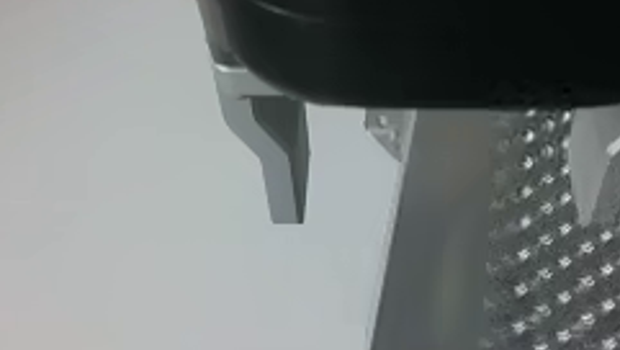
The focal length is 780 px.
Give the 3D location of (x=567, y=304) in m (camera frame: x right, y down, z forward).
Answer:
(0.118, 0.060, 0.351)

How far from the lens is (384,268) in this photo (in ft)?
1.197

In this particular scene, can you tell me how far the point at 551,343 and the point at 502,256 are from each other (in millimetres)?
49

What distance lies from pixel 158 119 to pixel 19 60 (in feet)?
1.020

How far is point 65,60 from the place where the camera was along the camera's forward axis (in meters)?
1.484

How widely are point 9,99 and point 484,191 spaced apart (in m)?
1.207

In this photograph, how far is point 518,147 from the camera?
0.414m

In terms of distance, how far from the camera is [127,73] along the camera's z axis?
4.773 feet

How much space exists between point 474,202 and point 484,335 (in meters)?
0.075

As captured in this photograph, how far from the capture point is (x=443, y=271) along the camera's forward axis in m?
0.363

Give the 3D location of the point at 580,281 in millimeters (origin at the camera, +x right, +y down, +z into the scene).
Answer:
(128, 51, 361)

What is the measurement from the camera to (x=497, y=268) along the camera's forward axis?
0.364m

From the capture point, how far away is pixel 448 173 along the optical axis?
1.319 ft

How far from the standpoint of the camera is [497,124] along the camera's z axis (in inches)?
16.69

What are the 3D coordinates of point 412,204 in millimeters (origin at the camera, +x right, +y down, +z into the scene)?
(51, 15, 388)

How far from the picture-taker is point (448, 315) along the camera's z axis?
34.8cm

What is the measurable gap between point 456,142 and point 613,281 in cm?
10.9
